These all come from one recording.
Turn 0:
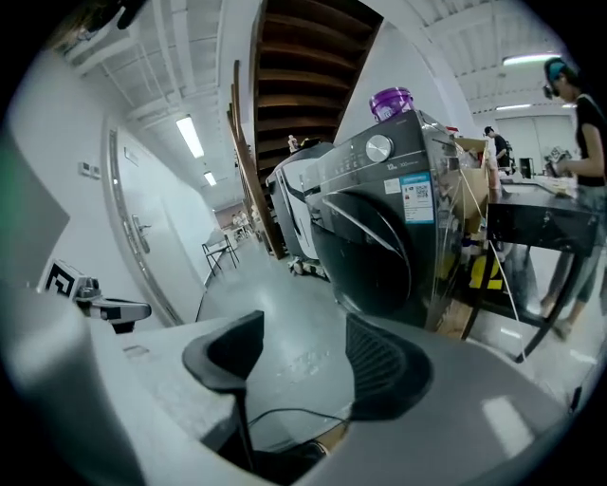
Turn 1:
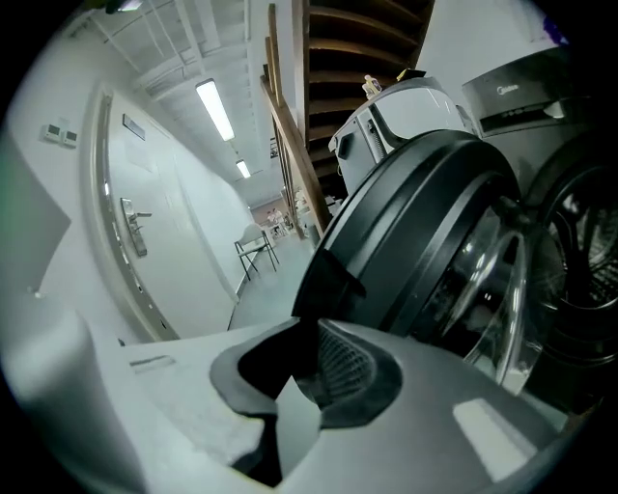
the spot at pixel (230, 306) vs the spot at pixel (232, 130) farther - the spot at pixel (232, 130)
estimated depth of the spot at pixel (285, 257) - 267 cm
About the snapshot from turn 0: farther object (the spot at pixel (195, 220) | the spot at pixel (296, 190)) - the spot at pixel (195, 220)
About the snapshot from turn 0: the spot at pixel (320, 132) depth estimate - 176 cm
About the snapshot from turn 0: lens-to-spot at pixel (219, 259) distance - 339 cm
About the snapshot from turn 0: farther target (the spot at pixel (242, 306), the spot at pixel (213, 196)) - the spot at pixel (213, 196)
